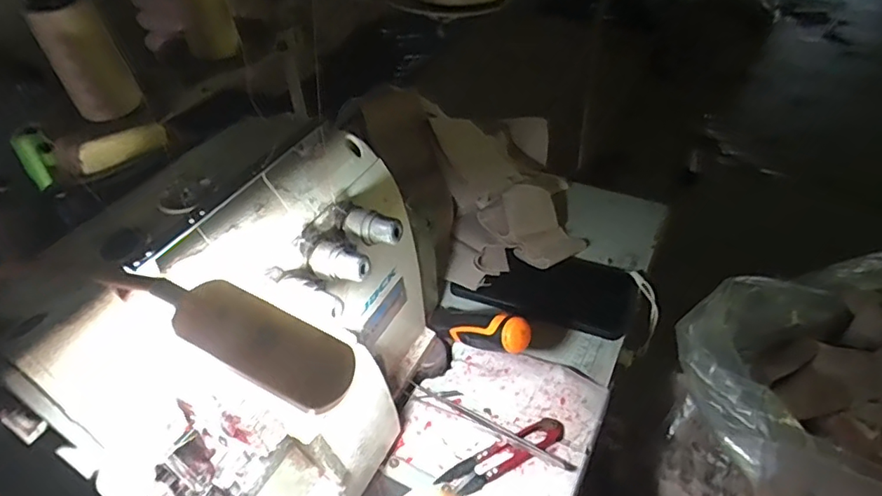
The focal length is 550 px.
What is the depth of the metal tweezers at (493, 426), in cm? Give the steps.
Edge pixels: (410, 384), (576, 469)
Actual span across the view ≈ 14.8 cm
Apparent span = √((576 - 410)² + (469 - 384)²) = 186 px
Distance = focal length · actual span / apparent span = 550 · 14.8 / 186 = 43.8 cm
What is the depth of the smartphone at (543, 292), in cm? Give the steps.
Edge pixels: (450, 283), (627, 329)
Actual span across the view ≈ 18.0 cm
Apparent span = √((627 - 450)² + (329 - 283)²) = 183 px
Distance = focal length · actual span / apparent span = 550 · 18.0 / 183 = 54.1 cm
